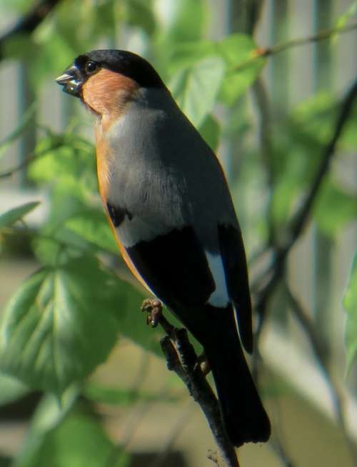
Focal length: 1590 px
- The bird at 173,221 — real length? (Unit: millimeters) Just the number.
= 143
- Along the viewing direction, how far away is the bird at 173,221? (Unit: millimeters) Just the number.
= 529
